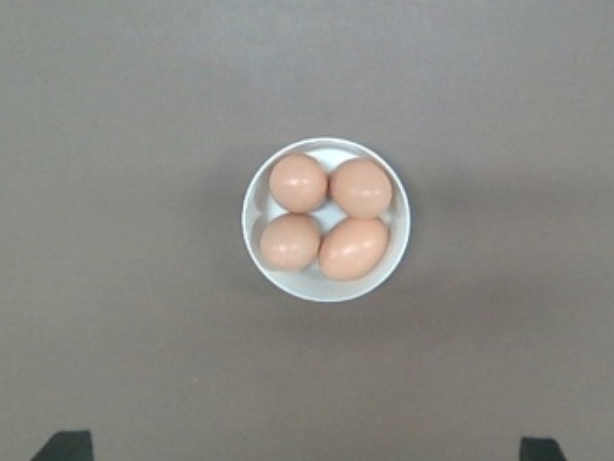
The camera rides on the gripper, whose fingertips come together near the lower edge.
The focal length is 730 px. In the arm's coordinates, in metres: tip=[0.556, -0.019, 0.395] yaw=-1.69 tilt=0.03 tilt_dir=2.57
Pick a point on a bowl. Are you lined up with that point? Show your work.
Bowl: at (332, 150)
Going straight down, the gripper lands at: (346, 205)
Offset right in the image ≈ -0.011 m
Offset up in the image ≈ 0.035 m
Image right, in the arm's axes = (cos(yaw), sin(yaw)) = (cos(-1.69), sin(-1.69)) = (-0.119, -0.993)
Image up, in the arm's axes = (-sin(yaw), cos(yaw)) = (0.993, -0.119)
Move = offset right × image right + offset up × image up = -0.011 × (-0.119, -0.993) + 0.035 × (0.993, -0.119) = (0.036, 0.007) m
Target = tip + move = (0.556, -0.019) + (0.036, 0.007) = (0.592, -0.012) m
Length of the move = √(0.036² + 0.007²) = 0.037 m
Lined up (within 0.02 m)? 0.037 ≥ 0.02, so no
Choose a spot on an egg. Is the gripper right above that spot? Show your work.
Egg: at (352, 248)
Going straight down, the gripper lands at: (346, 205)
Offset right in the image ≈ 0.004 m
Offset up in the image ≈ -0.028 m
Image right, in the arm's axes = (cos(yaw), sin(yaw)) = (cos(-1.69), sin(-1.69)) = (-0.119, -0.993)
Image up, in the arm's axes = (-sin(yaw), cos(yaw)) = (0.993, -0.119)
Move = offset right × image right + offset up × image up = 0.004 × (-0.119, -0.993) + (-0.028) × (0.993, -0.119) = (-0.028, -0.001) m
Target = tip + move = (0.556, -0.019) + (-0.028, -0.001) = (0.528, -0.020) m
Length of the move = √((-0.028)² + (-0.001)²) = 0.028 m
Lined up (within 0.02 m)? 0.028 ≥ 0.02, so no
